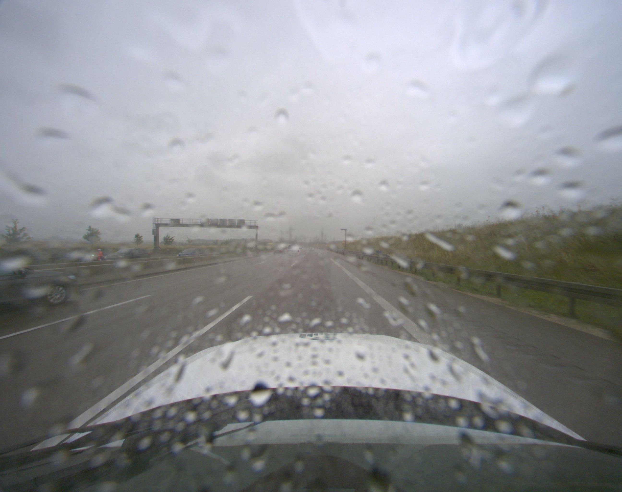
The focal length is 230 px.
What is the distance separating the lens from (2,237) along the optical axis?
27.3 metres

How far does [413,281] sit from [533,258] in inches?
206

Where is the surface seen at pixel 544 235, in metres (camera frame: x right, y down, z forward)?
(10.62, -0.42, 10.77)

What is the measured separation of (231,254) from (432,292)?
89.5 feet

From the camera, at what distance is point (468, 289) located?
783 cm

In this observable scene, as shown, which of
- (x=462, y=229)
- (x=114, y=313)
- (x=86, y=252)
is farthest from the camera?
(x=86, y=252)

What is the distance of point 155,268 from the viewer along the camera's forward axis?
14939 mm

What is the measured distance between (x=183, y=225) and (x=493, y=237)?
47779mm

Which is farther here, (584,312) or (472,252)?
(472,252)

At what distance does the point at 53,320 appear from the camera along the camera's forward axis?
5.14 m

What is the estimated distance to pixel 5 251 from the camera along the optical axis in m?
24.0

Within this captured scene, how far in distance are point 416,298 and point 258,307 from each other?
14.7ft

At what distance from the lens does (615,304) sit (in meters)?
4.03

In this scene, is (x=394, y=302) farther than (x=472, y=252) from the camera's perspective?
No

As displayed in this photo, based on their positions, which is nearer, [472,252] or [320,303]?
[320,303]

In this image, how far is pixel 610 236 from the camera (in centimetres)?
833

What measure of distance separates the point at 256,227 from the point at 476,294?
136ft

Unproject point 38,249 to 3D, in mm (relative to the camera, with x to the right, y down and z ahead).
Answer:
(-32062, 616, 26918)

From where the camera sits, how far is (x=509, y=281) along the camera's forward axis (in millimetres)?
6254

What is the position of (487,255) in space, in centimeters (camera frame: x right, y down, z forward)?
(935, 56, 1268)

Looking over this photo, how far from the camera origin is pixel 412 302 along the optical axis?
20.3 feet

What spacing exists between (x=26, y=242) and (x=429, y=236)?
48.6 m

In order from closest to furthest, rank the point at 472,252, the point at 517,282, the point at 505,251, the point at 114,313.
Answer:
1. the point at 114,313
2. the point at 517,282
3. the point at 505,251
4. the point at 472,252
